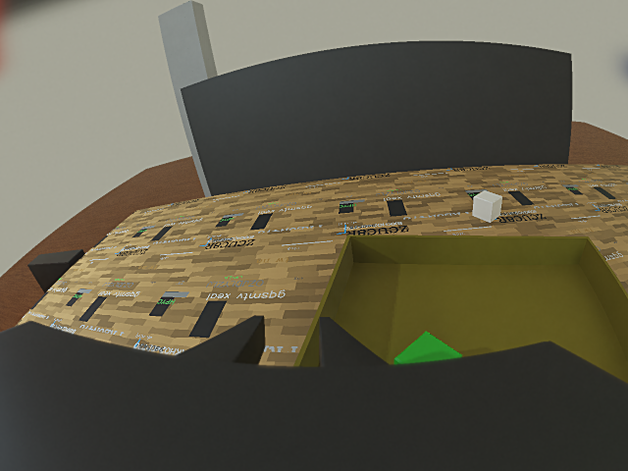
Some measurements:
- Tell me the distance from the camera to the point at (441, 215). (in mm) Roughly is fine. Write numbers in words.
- three hundred one millimetres
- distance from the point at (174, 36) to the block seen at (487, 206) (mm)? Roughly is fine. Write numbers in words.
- one thousand nine hundred sixty-one millimetres
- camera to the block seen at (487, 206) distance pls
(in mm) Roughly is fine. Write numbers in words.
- two hundred sixty-four millimetres
